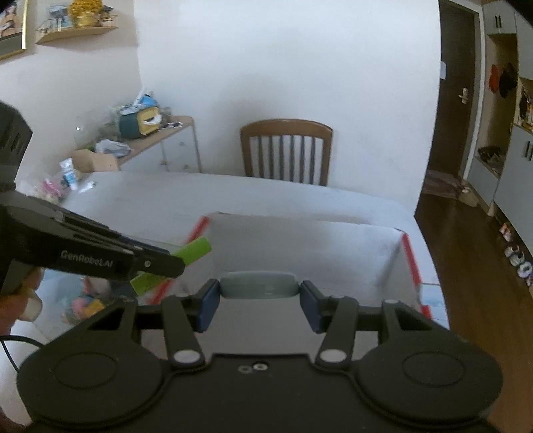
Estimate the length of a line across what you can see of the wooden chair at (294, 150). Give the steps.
Actual size ≈ 44.8 cm
Endpoints: (240, 144), (330, 155)
Apparent size = √((330 − 240)² + (155 − 144)²) = 91 px
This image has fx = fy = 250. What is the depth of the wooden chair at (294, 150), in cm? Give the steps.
Depth = focal length × actual size ÷ apparent size = 250 × 44.8 ÷ 91 = 123.1 cm
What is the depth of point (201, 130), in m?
1.300
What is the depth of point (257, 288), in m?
0.129
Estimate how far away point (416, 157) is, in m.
1.041
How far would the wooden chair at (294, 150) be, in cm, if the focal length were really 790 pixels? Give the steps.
Depth = focal length × actual size ÷ apparent size = 790 × 44.8 ÷ 91 = 388.9 cm
